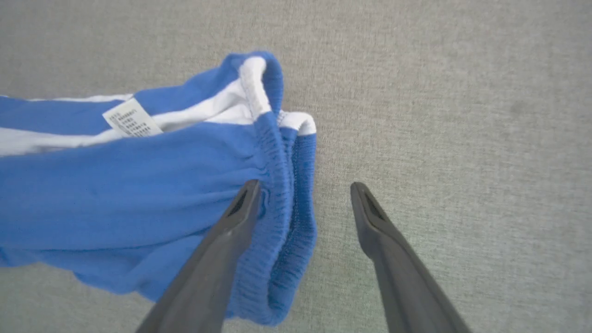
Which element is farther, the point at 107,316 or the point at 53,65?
the point at 53,65

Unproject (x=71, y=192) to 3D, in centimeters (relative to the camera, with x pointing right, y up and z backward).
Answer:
(-13.5, -1.6, -13.2)

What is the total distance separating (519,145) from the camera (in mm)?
123

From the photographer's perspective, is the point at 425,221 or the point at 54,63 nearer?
the point at 425,221

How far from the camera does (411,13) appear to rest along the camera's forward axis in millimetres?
146

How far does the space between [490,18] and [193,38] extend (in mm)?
200

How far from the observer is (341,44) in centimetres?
14.8

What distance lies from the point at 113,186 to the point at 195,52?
0.345 ft

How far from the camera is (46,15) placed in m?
0.203

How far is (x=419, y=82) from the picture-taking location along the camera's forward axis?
136 mm

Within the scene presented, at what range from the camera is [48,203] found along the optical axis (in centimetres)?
13.3

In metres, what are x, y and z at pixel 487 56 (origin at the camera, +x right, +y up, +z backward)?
(0.116, 0.066, -0.134)

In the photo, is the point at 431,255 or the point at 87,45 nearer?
the point at 431,255

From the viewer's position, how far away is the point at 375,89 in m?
0.140

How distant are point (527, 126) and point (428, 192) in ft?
0.222

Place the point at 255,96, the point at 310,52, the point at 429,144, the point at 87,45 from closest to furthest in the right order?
the point at 255,96, the point at 429,144, the point at 310,52, the point at 87,45

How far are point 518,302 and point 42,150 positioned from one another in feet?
0.990

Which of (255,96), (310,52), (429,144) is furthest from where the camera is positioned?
(310,52)

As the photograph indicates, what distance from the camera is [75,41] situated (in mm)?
187

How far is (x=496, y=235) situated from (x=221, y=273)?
0.138 metres

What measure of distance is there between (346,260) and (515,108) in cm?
12.9

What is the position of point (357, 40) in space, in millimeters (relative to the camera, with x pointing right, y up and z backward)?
(40, 81, -147)

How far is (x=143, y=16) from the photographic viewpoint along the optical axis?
179mm
